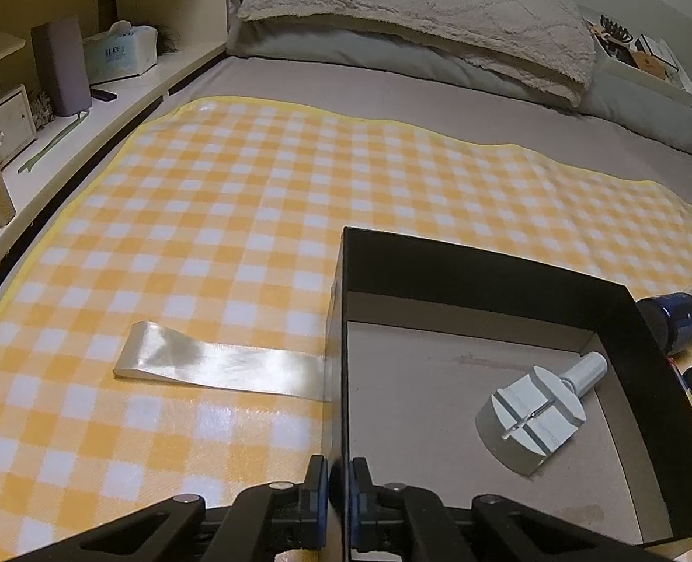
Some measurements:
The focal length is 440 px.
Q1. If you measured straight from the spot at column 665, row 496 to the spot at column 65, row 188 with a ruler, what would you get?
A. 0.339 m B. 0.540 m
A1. B. 0.540 m

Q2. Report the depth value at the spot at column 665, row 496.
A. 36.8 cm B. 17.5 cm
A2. B. 17.5 cm

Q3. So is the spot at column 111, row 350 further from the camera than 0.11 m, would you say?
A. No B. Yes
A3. B. Yes

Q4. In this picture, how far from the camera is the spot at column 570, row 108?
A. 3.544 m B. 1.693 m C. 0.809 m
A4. C. 0.809 m

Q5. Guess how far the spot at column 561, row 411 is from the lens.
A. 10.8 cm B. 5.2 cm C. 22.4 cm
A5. C. 22.4 cm

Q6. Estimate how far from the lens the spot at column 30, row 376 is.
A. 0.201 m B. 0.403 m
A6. A. 0.201 m

